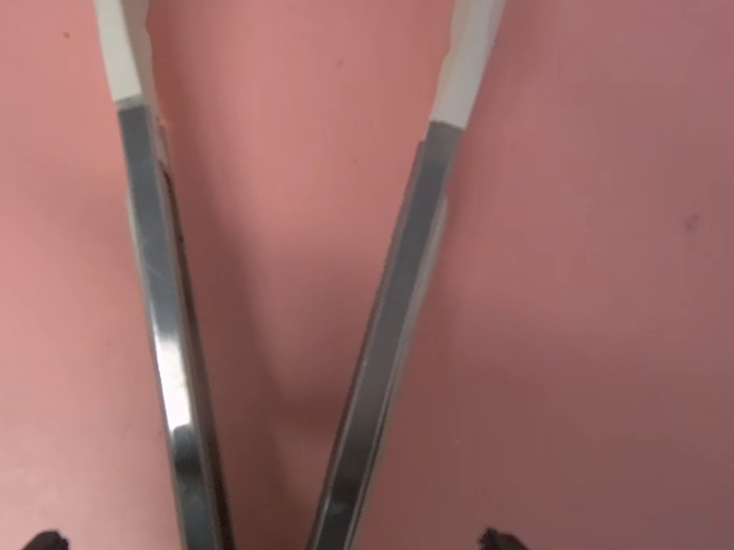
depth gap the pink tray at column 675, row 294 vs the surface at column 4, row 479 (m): 0.026
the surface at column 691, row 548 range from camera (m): 0.145
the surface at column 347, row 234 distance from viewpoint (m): 0.135
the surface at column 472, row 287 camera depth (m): 0.139
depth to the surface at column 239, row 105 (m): 0.133
